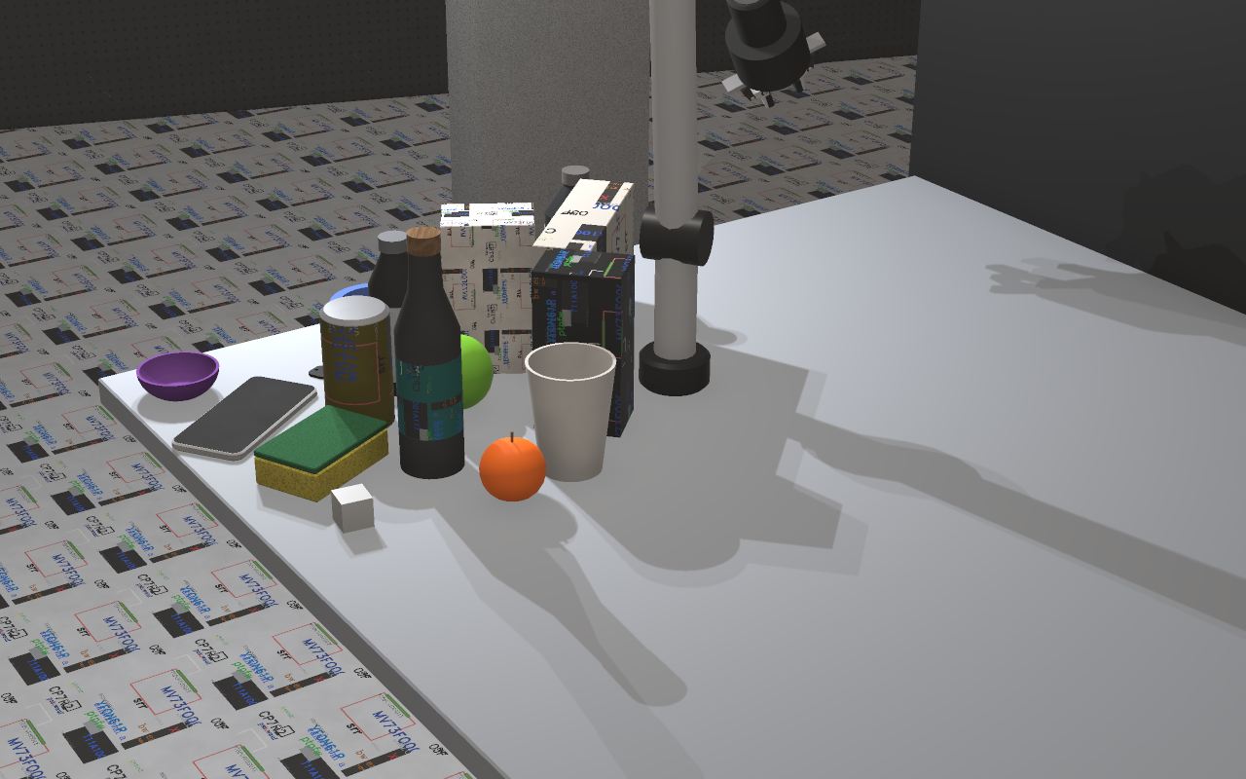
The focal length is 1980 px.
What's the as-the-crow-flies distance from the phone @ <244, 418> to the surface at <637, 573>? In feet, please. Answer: 1.5
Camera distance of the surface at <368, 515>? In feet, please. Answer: 5.7
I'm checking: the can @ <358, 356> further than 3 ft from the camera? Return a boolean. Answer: true
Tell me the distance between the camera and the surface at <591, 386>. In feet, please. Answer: 5.8
